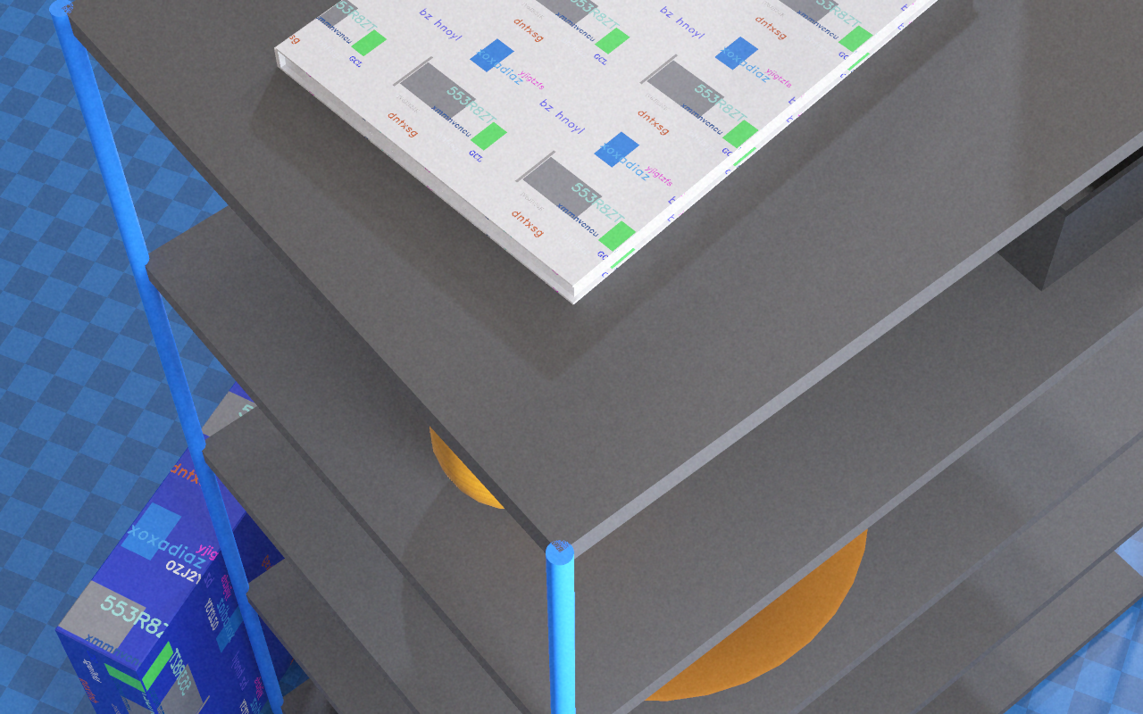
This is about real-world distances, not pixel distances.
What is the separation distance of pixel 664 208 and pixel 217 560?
0.510 metres

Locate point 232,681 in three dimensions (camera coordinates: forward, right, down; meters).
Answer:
(1.194, -0.200, 0.192)

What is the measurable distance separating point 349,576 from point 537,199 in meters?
0.335

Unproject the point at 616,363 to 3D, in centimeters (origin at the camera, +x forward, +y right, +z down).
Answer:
(64.9, 1.4, 0.2)

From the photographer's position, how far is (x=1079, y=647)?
1.274 metres

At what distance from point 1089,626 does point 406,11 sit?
0.739m

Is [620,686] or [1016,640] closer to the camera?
[620,686]

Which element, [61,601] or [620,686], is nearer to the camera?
[620,686]

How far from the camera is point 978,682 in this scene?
125.7 cm

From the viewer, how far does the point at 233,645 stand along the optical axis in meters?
1.173

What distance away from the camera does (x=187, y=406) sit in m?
0.957

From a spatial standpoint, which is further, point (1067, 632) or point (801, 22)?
point (1067, 632)

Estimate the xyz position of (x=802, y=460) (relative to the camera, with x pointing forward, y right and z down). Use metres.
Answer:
(0.808, 0.092, 0.042)

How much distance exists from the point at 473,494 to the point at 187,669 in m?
0.413

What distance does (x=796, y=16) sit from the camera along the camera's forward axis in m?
0.717

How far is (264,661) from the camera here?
1194mm

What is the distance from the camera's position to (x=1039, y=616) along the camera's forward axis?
1282mm

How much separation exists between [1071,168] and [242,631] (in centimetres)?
64.5

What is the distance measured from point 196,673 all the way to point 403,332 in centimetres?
53.8

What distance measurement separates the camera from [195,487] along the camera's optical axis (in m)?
1.119

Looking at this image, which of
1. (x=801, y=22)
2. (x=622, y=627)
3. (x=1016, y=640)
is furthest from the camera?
(x=1016, y=640)

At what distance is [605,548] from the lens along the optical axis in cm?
78.7

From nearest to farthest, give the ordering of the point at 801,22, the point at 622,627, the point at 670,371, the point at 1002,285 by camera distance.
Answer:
the point at 670,371 → the point at 801,22 → the point at 622,627 → the point at 1002,285
